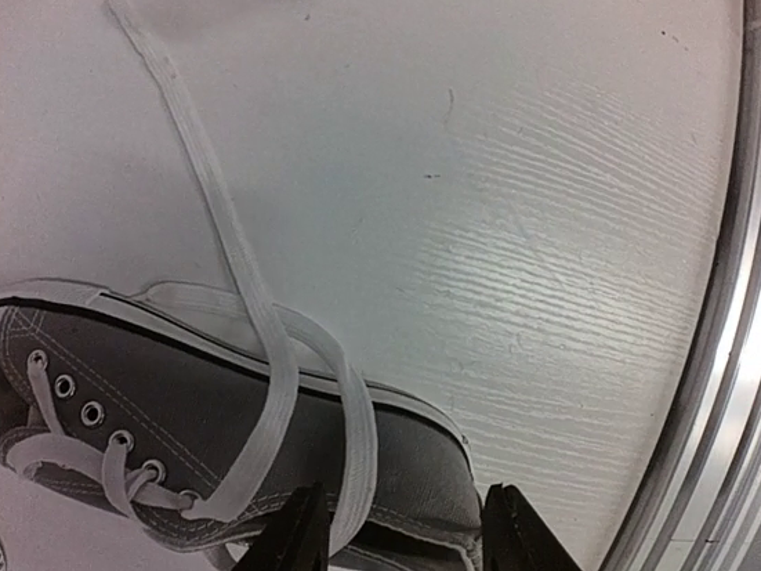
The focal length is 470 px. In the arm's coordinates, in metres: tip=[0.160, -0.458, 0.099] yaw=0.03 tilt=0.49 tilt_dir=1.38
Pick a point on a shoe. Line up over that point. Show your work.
Shoe: pixel (124, 401)
Where the gripper would land: (391, 416)
Error right in the image ≈ -0.093 m
Error up in the image ≈ 0.007 m
Image right, in the arm's axes = (cos(yaw), sin(yaw)) = (cos(0.03), sin(0.03)) = (1.000, 0.030)
Image up, in the arm's axes = (-sin(yaw), cos(yaw)) = (-0.030, 1.000)
Move = error right × image right + error up × image up = -0.093 × (1.000, 0.030) + 0.007 × (-0.030, 1.000) = (-0.093, 0.004) m
Target = tip + move = (0.160, -0.458) + (-0.093, 0.004) = (0.067, -0.454) m
Length of the move = √((-0.093)² + 0.004²) = 0.093 m
Lined up before moving (within 0.02 m)? 0.093 ≥ 0.02, so no
